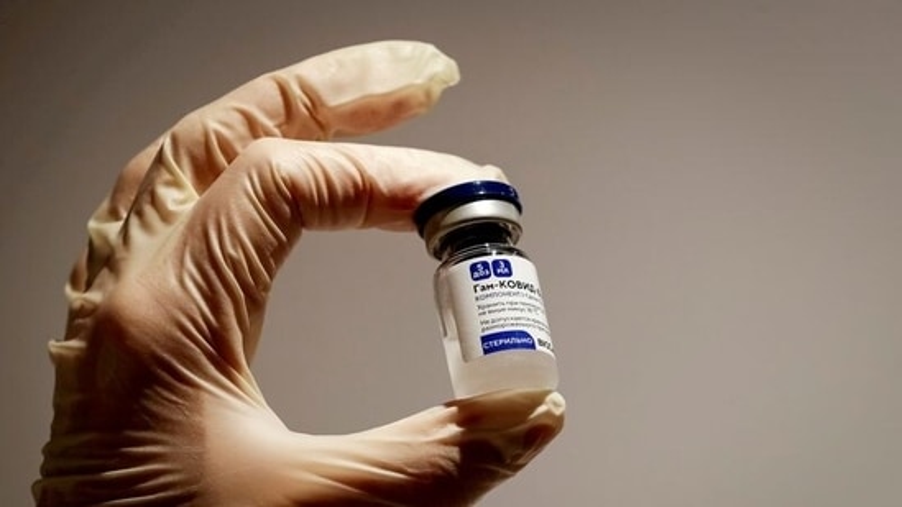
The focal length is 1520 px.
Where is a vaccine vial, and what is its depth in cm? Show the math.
Pixel: (487, 291)
Opposite edges: (460, 184), (510, 388)
Span in the image = sqrt((510 - 460)^2 + (388 - 184)^2) = 210 px
Real span ≈ 4.0 cm
Depth = focal length * real span / span in the image = 1520 * 4.0 / 210 = 29.0 cm
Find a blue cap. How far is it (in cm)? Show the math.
Pixel: (464, 197)
Opposite edges: (414, 212), (513, 187)
Span in the image = sqrt((513 - 414)^2 + (212 - 187)^2) = 102 px
Real span ≈ 2.0 cm
Depth = focal length * real span / span in the image = 1520 * 2.0 / 102 = 29.8 cm
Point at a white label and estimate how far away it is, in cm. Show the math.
Pixel: (498, 306)
Opposite edges: (462, 263), (551, 355)
Span in the image = sqrt((551 - 462)^2 + (355 - 263)^2) = 128 px
Real span ≈ 2.4 cm
Depth = focal length * real span / span in the image = 1520 * 2.4 / 128 = 28.5 cm
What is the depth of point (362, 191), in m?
0.310
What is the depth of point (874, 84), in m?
0.434
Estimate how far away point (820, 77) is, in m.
0.436
